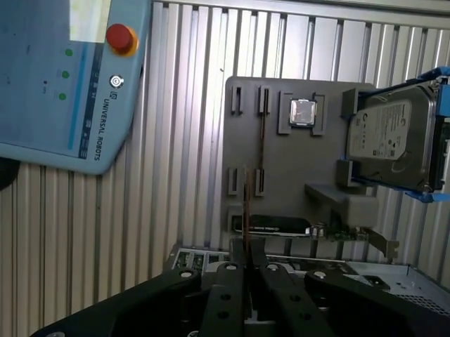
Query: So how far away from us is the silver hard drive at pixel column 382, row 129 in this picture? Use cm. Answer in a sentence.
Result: The camera sees the silver hard drive at pixel column 382, row 129 at a depth of 30.3 centimeters.
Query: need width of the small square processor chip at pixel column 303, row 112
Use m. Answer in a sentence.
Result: To fit around the small square processor chip at pixel column 303, row 112, the fingers should spread 0.033 meters.
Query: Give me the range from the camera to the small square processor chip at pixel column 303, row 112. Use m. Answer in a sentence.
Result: Seen from the camera, the small square processor chip at pixel column 303, row 112 lies at a depth of 0.369 meters.
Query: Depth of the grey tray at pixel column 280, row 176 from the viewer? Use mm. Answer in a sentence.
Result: Seen from the camera, the grey tray at pixel column 280, row 176 lies at a depth of 388 millimeters.
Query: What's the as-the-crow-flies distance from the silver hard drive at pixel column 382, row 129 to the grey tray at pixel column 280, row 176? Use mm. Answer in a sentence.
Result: The 3D distance between the silver hard drive at pixel column 382, row 129 and the grey tray at pixel column 280, row 176 comes to 139 millimeters.
